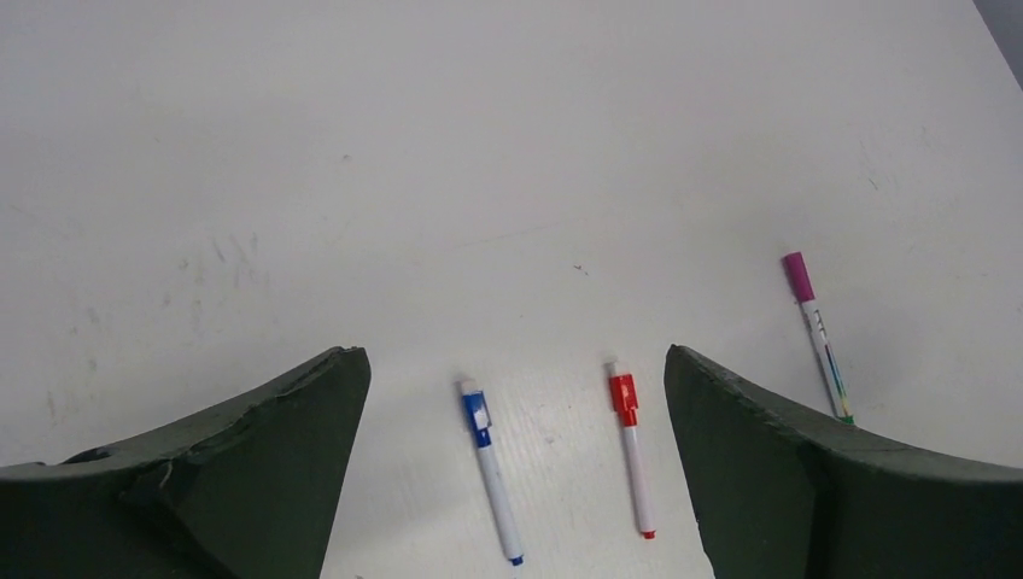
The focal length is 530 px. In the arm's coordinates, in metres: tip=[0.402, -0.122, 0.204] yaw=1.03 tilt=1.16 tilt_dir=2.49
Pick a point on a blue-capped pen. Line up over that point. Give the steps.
Blue-capped pen: pixel (478, 413)
Spot straight below the gripper: (436, 401)
Gap right in the picture ≈ 0.024 m
Gap up in the picture ≈ -0.007 m
Picture right, in the arm's axes = (cos(yaw), sin(yaw)) = (cos(1.03), sin(1.03)) = (0.515, 0.857)
Picture up, in the arm's axes = (-sin(yaw), cos(yaw)) = (-0.857, 0.515)
Move = gap right × picture right + gap up × picture up = 0.024 × (0.515, 0.857) + (-0.007) × (-0.857, 0.515) = (0.018, 0.017) m
Target = tip + move = (0.402, -0.122) + (0.018, 0.017) = (0.420, -0.105) m
Distance to move = √(0.018² + 0.017²) = 0.025 m
Already lined up (within 0.02 m)? 0.025 ≥ 0.02, so no
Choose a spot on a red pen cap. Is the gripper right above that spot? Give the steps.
Red pen cap: pixel (623, 386)
Spot straight below the gripper: (436, 401)
Gap right in the picture ≈ 0.120 m
Gap up in the picture ≈ 0.012 m
Picture right, in the arm's axes = (cos(yaw), sin(yaw)) = (cos(1.03), sin(1.03)) = (0.515, 0.857)
Picture up, in the arm's axes = (-sin(yaw), cos(yaw)) = (-0.857, 0.515)
Move = gap right × picture right + gap up × picture up = 0.120 × (0.515, 0.857) + 0.012 × (-0.857, 0.515) = (0.052, 0.109) m
Target = tip + move = (0.402, -0.122) + (0.052, 0.109) = (0.454, -0.013) m
Distance to move = √(0.052² + 0.109²) = 0.121 m
Lined up (within 0.02 m)? 0.121 ≥ 0.02, so no
